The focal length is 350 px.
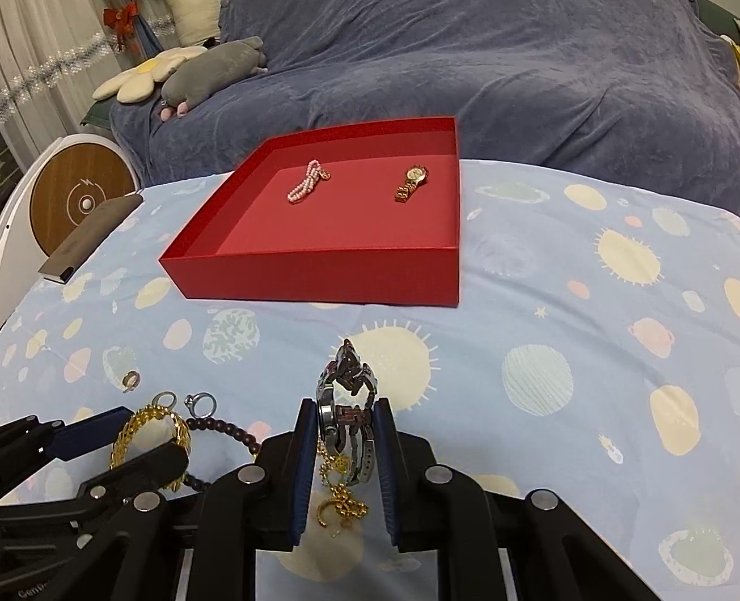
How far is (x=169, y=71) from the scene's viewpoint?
912 mm

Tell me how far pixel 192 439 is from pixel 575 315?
26.7 cm

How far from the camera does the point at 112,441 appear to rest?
14.4 centimetres

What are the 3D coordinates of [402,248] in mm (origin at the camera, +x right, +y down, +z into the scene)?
(19, -30, 201)

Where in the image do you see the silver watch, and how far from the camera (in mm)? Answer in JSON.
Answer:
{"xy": [347, 397], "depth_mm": 118}

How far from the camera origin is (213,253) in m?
0.324

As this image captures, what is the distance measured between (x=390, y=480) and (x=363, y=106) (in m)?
0.834

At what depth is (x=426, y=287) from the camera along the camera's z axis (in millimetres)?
220

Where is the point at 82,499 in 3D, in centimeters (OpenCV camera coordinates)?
(-10.0, 7.0, 7.6)

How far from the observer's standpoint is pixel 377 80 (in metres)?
0.725

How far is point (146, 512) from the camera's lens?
55mm

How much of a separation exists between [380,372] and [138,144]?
1.324 meters

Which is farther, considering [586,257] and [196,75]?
[196,75]

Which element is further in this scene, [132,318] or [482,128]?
[482,128]

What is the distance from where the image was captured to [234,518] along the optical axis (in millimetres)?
58

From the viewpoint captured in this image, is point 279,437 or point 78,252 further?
point 78,252

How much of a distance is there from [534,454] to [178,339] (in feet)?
0.882

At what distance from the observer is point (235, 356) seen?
234 mm
